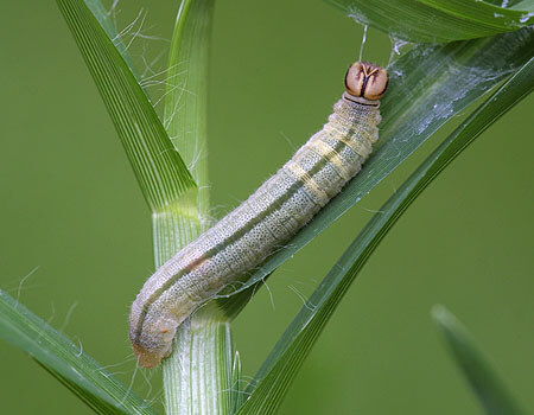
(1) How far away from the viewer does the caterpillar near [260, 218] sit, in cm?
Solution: Roughly 6.9 cm
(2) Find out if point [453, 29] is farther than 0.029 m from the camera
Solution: Yep
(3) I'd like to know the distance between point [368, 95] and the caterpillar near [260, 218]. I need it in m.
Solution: Roughly 0.011 m
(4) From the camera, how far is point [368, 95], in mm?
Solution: Roughly 66 mm
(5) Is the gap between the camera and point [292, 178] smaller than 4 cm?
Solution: Nope
